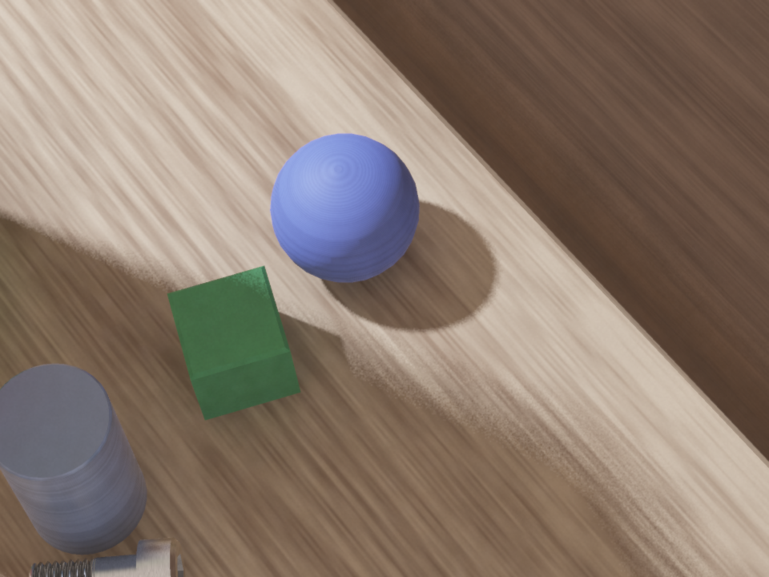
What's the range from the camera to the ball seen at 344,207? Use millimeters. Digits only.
543
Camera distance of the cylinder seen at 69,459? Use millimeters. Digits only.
501
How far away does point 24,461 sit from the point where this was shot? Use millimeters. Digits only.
502
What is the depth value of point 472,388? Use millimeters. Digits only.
557
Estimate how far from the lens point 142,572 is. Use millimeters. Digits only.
519
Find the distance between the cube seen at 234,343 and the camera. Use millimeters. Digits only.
539
